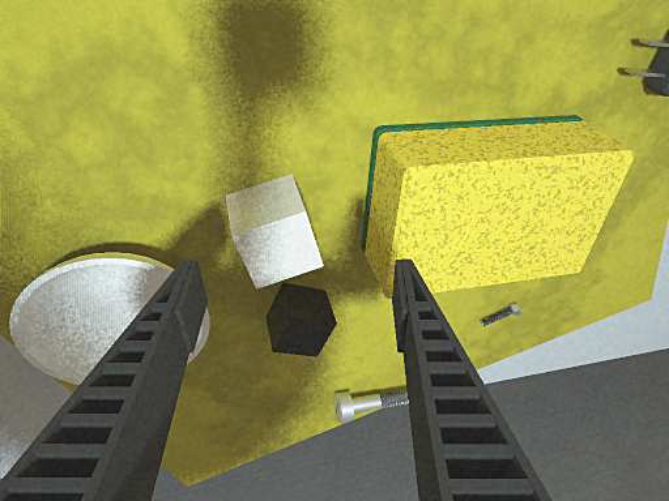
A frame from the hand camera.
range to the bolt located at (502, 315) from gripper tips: 20.6 cm.
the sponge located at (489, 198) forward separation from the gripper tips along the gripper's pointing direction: 6.2 cm.
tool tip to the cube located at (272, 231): 5.4 cm.
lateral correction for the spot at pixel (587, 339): Right.
